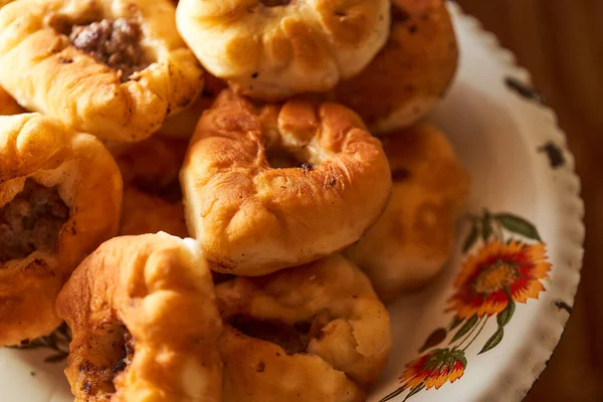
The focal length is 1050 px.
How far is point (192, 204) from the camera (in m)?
0.41
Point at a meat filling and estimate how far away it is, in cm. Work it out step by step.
Location: (275, 333)
Opposite edges: (231, 323), (309, 341)
Size in the image = sqrt((309 - 231)**2 + (341 - 323)**2) = 80 px
Real size ~ 3.2 cm
Distance = focal length * real size / size in the image = 1050 * 3.2 / 80 = 42.0 cm
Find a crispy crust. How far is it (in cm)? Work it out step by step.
Location: (280, 199)
Opposite edges: (184, 199), (387, 167)
Size in the image = sqrt((387 - 184)**2 + (199 - 167)**2) = 206 px
Real size ~ 8.0 cm
Distance = focal length * real size / size in the image = 1050 * 8.0 / 206 = 40.8 cm
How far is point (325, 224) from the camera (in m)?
0.40
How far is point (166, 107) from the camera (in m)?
0.42
